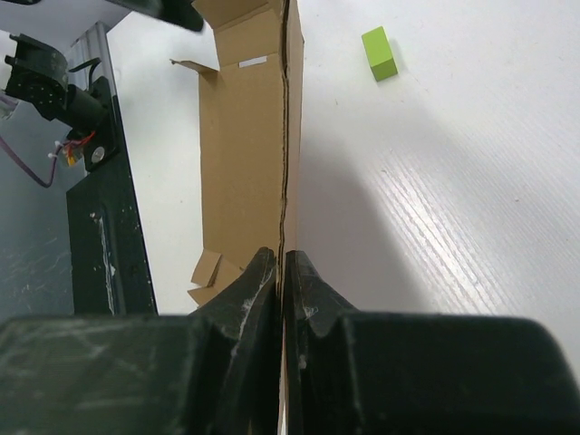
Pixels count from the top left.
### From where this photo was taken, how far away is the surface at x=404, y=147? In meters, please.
0.352 m

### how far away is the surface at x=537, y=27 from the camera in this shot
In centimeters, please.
33.3 cm

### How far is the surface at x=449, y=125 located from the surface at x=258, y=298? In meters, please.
0.316 m

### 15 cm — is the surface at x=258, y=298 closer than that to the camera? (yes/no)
yes

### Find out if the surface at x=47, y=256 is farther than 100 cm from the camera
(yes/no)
no

